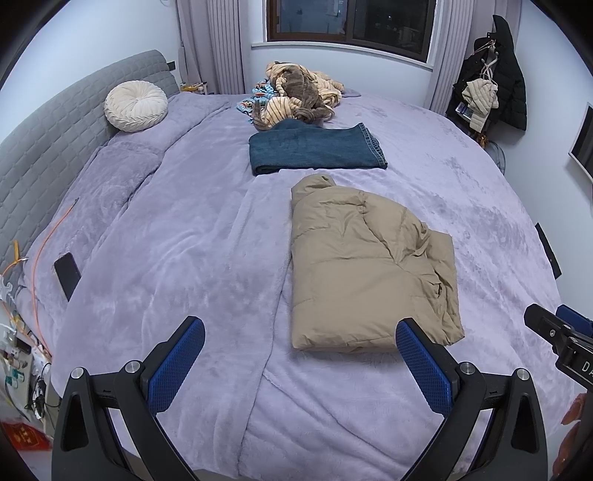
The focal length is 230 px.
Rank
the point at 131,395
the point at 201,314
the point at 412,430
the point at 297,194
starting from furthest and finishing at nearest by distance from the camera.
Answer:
the point at 297,194, the point at 201,314, the point at 412,430, the point at 131,395

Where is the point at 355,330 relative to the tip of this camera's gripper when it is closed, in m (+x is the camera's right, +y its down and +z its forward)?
(0.077, 0.069, 0.158)

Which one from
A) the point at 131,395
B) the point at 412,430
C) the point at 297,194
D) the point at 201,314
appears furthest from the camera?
the point at 297,194

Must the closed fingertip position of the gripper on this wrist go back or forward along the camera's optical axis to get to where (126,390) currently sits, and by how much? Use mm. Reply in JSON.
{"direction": "back", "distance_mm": 80}

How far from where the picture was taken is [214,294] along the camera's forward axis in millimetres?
411

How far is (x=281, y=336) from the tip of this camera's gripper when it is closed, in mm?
281

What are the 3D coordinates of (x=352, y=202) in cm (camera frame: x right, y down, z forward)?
(10.4, -9.7, 42.3)

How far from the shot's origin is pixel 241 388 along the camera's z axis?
12.47 inches

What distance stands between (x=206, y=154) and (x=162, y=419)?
2.477 feet

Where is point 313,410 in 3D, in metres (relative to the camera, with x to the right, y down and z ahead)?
(0.024, 0.252, 0.300)

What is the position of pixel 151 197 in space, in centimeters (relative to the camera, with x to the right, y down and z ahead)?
(-43.5, -16.5, 56.5)

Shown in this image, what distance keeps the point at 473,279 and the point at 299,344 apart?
1.476 feet

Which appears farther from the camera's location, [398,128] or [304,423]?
[398,128]

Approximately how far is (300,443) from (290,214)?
484mm

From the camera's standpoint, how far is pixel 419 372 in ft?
0.266

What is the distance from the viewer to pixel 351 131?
748mm

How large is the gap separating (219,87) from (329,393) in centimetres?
230.1

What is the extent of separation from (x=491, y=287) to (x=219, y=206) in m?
0.735

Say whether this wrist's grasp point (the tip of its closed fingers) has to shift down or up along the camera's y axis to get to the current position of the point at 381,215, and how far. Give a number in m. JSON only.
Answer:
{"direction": "up", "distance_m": 0.101}

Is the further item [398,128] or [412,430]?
[398,128]

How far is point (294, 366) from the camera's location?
350 millimetres

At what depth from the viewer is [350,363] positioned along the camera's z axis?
350 mm

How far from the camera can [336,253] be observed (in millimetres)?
364

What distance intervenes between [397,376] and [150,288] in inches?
19.76

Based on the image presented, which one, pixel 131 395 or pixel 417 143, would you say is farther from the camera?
pixel 417 143

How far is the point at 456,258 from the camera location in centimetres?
47.1

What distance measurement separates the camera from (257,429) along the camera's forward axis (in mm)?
276
